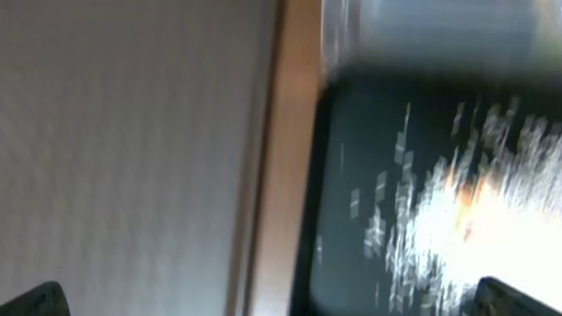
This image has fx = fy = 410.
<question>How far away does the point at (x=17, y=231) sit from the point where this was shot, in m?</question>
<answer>~0.300 m</answer>
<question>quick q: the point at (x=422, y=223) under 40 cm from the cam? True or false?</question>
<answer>true</answer>
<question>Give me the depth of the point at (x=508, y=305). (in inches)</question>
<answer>~3.3 in</answer>
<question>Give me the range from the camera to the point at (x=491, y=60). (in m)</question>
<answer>~0.269 m</answer>
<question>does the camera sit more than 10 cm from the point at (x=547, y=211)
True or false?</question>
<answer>true</answer>
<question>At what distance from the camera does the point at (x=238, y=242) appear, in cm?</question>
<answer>~28.2 cm</answer>
